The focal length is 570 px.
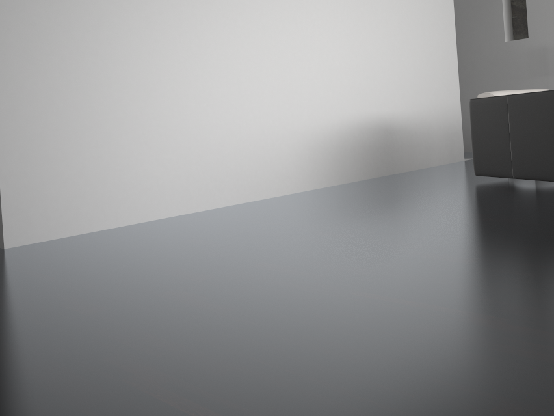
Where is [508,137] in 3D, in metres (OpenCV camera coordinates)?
(1.69, -0.51, 4.15)

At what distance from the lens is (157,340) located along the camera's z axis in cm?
157

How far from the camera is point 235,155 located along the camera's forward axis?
4.18 m

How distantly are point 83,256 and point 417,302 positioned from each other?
1.66m

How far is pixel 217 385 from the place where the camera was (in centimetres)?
128

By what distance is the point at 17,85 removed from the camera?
3.04 metres

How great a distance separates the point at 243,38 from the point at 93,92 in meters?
1.31

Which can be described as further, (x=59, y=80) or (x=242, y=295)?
(x=59, y=80)

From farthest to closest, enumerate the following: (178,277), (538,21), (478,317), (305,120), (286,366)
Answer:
(538,21) → (305,120) → (178,277) → (478,317) → (286,366)

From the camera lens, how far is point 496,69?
25.1ft

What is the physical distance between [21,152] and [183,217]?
108 centimetres

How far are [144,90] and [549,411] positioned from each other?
3061mm

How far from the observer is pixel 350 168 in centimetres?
516

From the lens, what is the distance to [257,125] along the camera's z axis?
170 inches

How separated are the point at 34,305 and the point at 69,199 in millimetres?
1422

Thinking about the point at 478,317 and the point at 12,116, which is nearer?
the point at 478,317

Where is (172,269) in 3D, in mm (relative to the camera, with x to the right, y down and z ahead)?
(-417, 243, 2344)

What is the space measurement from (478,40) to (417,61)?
7.78 feet

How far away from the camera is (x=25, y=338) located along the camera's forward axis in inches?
65.2

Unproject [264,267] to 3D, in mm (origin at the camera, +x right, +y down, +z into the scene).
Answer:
(-49, 228, 2267)

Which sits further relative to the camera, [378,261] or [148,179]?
[148,179]

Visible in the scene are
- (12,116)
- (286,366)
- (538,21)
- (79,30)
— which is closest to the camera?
(286,366)

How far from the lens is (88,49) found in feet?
10.9
